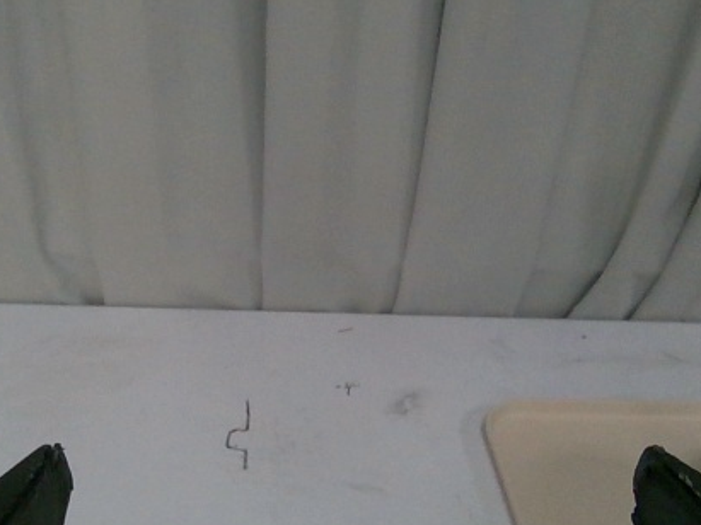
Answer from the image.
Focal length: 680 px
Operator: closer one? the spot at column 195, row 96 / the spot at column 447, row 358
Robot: the spot at column 195, row 96
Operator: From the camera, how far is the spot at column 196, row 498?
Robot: 41.2 cm
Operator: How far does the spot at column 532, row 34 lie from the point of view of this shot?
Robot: 49.3 cm
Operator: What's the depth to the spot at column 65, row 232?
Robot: 55.4 cm
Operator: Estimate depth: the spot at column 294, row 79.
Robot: 49.2 cm
